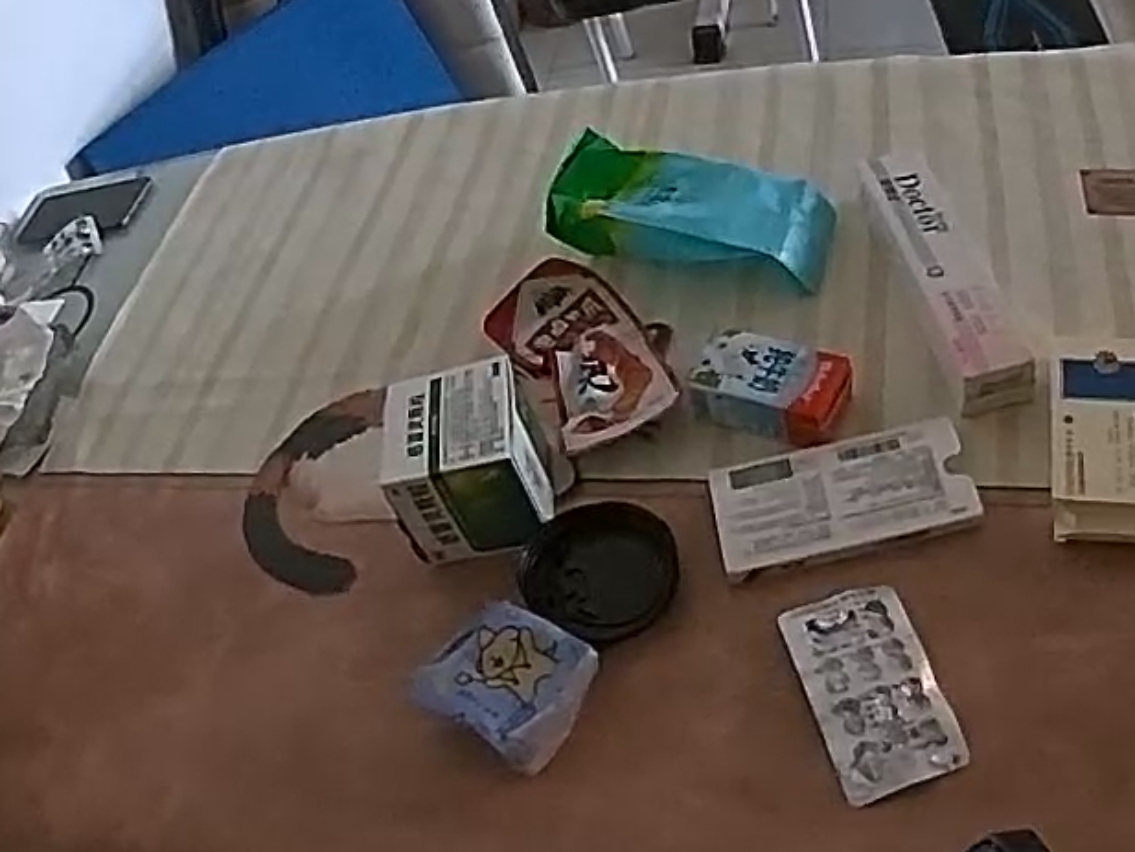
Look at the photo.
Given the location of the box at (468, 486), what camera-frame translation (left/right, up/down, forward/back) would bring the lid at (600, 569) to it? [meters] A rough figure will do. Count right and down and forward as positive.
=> -0.07, -0.05, -0.01
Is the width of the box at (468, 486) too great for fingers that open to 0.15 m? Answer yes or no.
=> no
